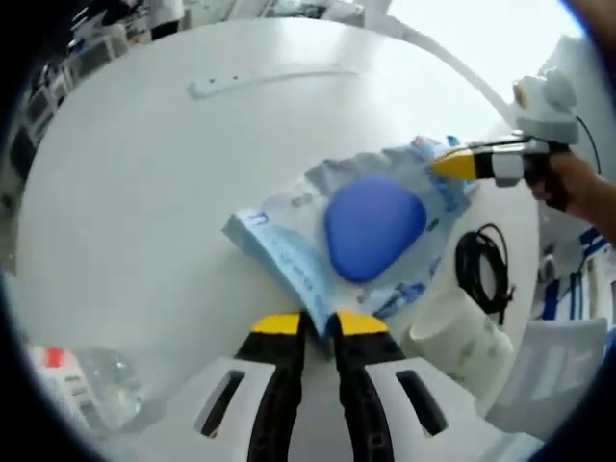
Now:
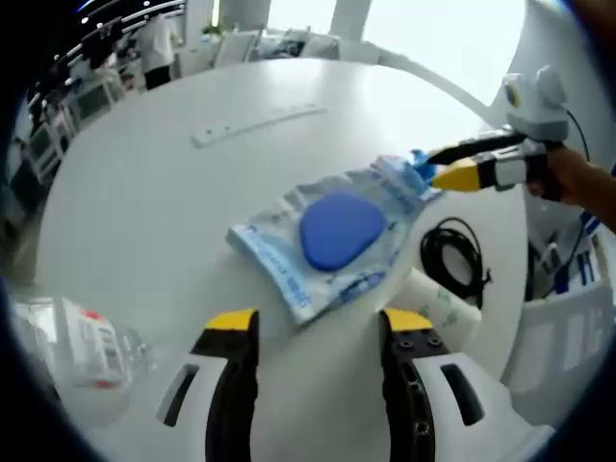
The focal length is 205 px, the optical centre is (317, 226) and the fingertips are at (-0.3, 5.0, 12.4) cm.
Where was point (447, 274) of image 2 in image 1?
[480, 289]
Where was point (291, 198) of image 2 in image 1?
[315, 178]
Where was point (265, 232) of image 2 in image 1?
[280, 223]
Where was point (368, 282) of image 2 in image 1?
[406, 298]
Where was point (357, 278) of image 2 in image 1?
[394, 294]
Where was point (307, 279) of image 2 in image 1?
[334, 294]
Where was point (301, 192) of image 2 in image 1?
[329, 170]
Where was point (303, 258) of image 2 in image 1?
[329, 262]
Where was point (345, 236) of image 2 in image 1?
[380, 235]
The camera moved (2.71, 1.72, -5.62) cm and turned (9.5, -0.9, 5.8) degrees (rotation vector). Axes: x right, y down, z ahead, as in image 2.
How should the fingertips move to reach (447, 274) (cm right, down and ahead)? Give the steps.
Same point in image 1: (480, 289)
Lens distortion: too large to triangulate
Estimated depth ≈ 19.6 cm
Right of the camera ≈ 14.9 cm
Down from the camera ≈ 5.5 cm
Offset = (right, down, depth) − fingertips = (14.9, 5.5, 19.6) − (-0.3, 5.0, 12.4) = (15.2, 0.5, 7.2) cm
Would closing now pinch that exact spot? no
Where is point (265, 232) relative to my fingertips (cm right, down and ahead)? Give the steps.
Same point in image 1: (280, 223)
Lens distortion: small
Corrected for the turn = (280, 223) rotated by (-9.5, 0.9, -5.8) degrees = (284, 261)
Disparity in y = 261 − 232 = 29 px
Pixels from centre = 261 − 226 = 35 px
Depth = (focal length × move down − pixels from centre × move ahead) / disparity = (205 × 1.72 − 35 × (-5.62)) / 29 = (352.6 − (-196.7)) / 29 = 549.3 / 29 = 18.9 cm
Right of the camera = (x − centre x) × depth / focal length = (265 − 317) × 18.9 / 205 = -4.8 cm
Down from the camera = (y − centre y) × depth / focal length = (232 − 226) × 18.9 / 205 = 0.6 cm
Offset = (right, down, depth) − fingertips = (-4.8, 0.6, 18.9) − (-0.3, 5.0, 12.4) = (-4.5, -4.4, 6.5) cm
Would closing now pinch that exact spot? no
